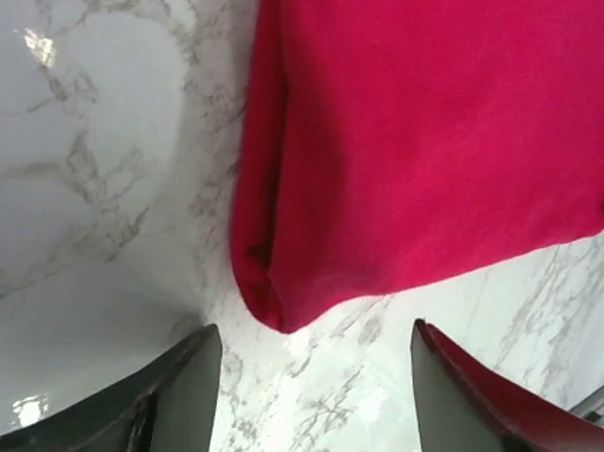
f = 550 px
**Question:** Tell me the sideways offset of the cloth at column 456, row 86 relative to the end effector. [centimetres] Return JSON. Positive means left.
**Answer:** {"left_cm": -4.0}

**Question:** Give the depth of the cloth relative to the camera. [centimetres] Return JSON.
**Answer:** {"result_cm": 15.4}

